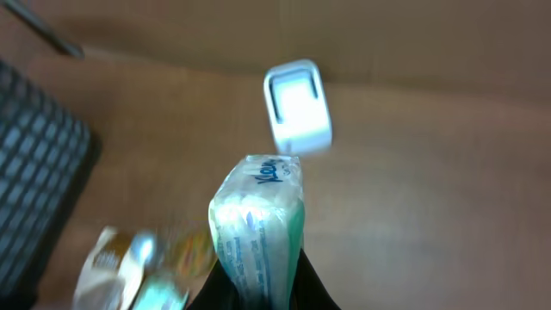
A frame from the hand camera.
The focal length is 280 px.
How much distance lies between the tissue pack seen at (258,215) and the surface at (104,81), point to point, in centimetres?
roughly 74.5 centimeters

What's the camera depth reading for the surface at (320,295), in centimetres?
roughly 6.0 centimeters

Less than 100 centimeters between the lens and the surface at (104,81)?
yes

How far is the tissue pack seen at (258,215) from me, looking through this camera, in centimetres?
roughly 6.3 centimeters

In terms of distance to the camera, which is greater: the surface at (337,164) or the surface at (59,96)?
the surface at (59,96)

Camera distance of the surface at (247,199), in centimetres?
roughly 6.5 centimeters

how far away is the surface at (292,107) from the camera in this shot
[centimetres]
roughly 43.5 centimeters

